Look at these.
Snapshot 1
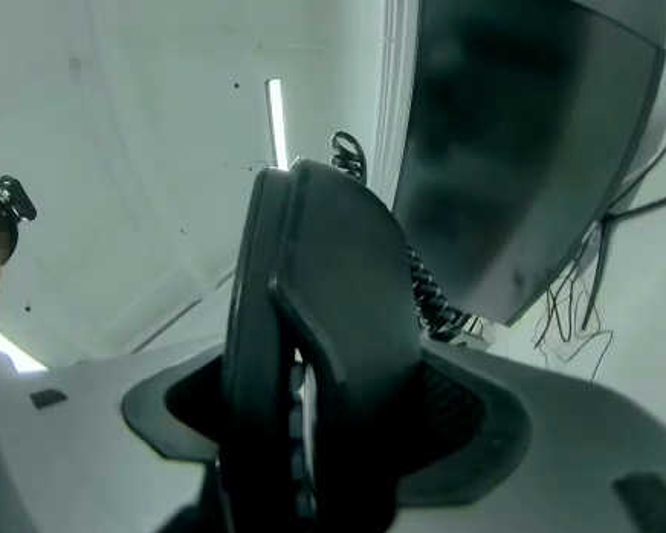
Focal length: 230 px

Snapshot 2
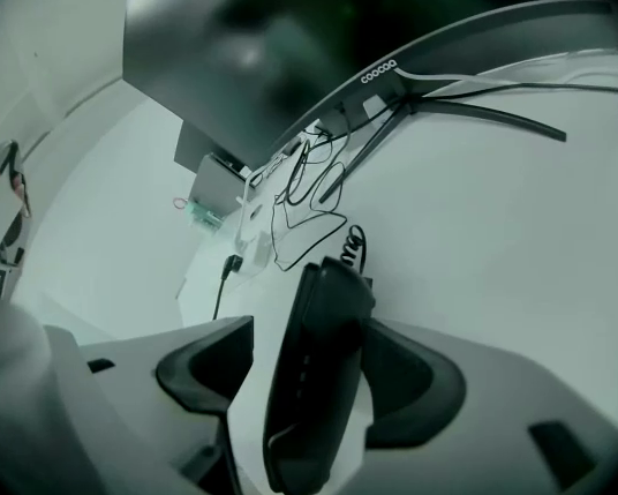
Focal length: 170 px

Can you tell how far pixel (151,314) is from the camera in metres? It's about 1.08 m away.
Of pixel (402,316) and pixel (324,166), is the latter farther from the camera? Yes
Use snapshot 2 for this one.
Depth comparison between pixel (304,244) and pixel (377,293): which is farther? Pixel (304,244) is further.
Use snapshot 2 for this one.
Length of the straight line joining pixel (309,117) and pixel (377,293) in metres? About 0.24 m.
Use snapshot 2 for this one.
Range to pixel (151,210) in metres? Roughly 1.15 m.
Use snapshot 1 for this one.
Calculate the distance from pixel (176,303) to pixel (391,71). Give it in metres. My estimate is 4.13 m.
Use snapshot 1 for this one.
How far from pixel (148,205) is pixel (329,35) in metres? approx 3.17 m
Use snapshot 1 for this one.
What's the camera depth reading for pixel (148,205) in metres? Depth: 1.88 m.
